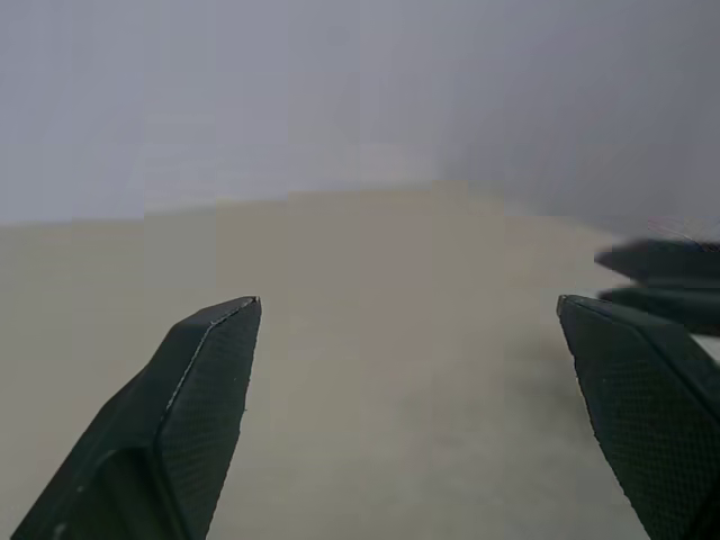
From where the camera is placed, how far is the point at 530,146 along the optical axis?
34.78 inches

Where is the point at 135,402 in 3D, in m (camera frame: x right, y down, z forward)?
(-0.031, 0.018, 0.061)

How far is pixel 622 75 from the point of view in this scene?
0.86 m

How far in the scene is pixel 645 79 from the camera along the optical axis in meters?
0.87

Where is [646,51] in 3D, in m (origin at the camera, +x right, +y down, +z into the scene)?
(0.554, -0.431, 0.853)

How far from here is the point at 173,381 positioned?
0.06 meters

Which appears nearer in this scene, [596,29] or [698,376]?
[698,376]

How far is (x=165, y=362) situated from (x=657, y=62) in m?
1.09

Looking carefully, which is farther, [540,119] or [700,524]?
[540,119]

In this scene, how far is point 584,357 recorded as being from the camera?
0.303ft

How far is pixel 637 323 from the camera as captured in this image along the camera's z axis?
0.246 feet

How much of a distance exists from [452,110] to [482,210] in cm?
20.1

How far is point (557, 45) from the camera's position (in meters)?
0.83

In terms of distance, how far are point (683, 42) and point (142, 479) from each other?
3.722 ft

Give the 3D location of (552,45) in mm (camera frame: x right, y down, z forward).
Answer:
(363, -430, 831)

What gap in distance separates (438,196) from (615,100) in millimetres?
404

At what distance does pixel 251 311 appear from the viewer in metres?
0.10

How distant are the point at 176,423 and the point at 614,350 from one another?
74 millimetres

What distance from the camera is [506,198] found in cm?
89.8

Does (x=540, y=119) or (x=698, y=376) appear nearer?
(x=698, y=376)
